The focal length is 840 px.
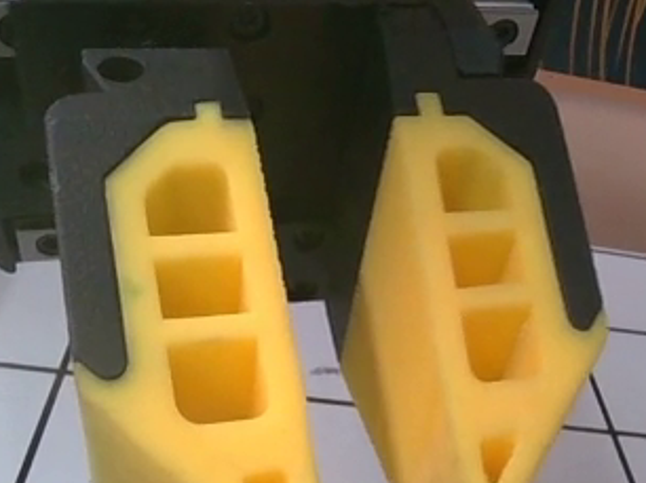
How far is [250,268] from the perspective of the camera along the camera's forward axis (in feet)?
0.342

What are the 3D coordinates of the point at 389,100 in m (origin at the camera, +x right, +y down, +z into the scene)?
(0.010, -0.021, 0.123)

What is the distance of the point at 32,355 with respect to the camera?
0.435 meters

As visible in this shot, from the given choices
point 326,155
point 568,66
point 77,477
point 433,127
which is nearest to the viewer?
point 433,127

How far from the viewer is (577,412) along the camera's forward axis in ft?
1.528

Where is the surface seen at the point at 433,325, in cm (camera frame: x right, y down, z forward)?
(1.4, 1.1, 10.8)

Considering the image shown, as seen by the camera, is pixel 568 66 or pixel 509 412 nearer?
pixel 509 412

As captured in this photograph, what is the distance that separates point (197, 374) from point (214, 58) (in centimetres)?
4.7

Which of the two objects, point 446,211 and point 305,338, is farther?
point 305,338

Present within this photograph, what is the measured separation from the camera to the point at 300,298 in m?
0.168

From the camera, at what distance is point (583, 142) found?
650 mm

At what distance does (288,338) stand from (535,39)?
86 mm

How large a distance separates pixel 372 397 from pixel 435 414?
3.0 cm

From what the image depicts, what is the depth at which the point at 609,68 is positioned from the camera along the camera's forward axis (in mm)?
621

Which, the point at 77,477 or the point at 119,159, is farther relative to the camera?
the point at 77,477

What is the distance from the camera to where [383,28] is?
129mm

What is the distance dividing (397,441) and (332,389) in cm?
33.1

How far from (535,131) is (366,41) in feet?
0.101

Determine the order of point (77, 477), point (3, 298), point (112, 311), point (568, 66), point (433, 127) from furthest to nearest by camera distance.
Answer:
point (568, 66) > point (3, 298) > point (77, 477) > point (433, 127) > point (112, 311)

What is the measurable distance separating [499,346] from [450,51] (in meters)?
0.046

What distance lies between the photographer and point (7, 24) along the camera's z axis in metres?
0.129

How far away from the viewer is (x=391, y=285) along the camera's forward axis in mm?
124

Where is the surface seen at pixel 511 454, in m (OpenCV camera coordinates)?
(0.024, 0.027, 0.102)
